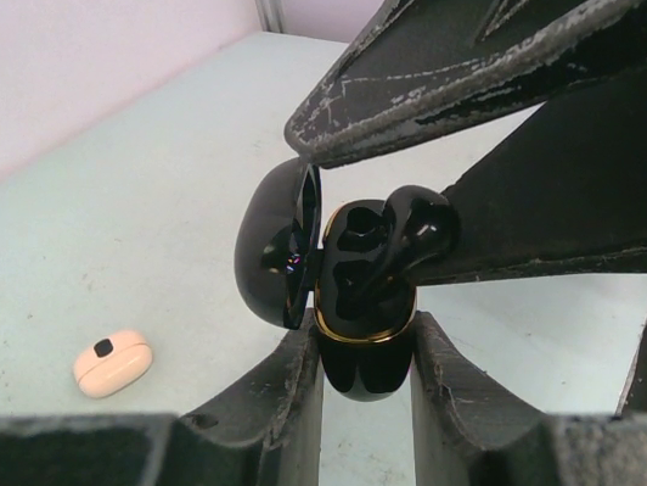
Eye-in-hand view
(1) quick check: the point at 90,395 or the point at 203,32 closer to cam? Return JSON.
Solution: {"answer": "point at 90,395"}
(2) Of the point at 162,138 and the point at 308,387, which is a longer way from the camera? Return JSON.
Solution: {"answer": "point at 162,138"}
(3) What is the depth value of the point at 375,179, in centimeters? Return JSON.
Solution: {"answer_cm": 54.0}
(4) Distance of the point at 363,156 from the lens, in centimeters? Return JSON.
Solution: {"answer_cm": 8.6}
(5) Give me the range from the camera to the point at 180,249. Measure in centimeters. Return JSON.
Solution: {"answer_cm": 51.4}
